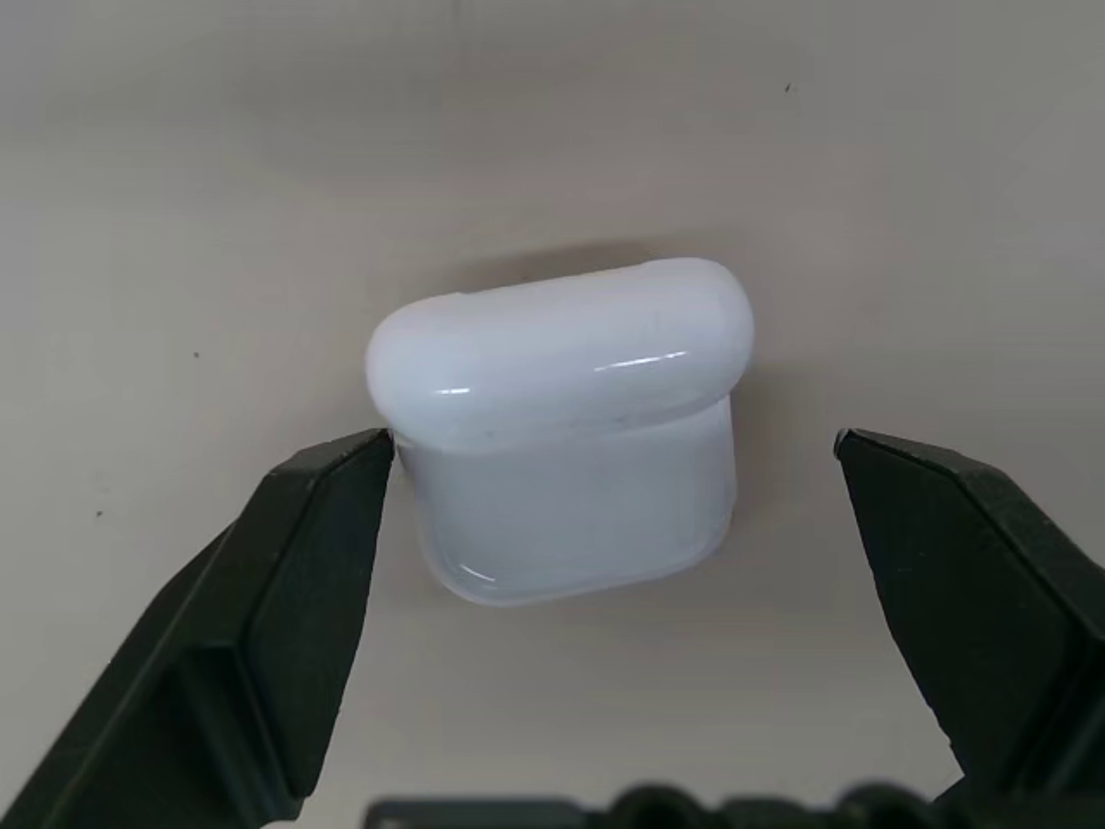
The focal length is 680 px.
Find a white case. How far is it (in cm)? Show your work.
Pixel: (565, 425)
Opposite edges: (402, 463), (731, 409)
Size in pixels = √((731 − 402)² + (463 − 409)²) = 333 px
True size ≈ 4.5 cm
Depth = focal length × true size ÷ size in pixels = 680 × 4.5 ÷ 333 = 9.2 cm
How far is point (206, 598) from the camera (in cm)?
6.1
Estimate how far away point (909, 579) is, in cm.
8.2
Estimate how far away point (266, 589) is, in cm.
6.2
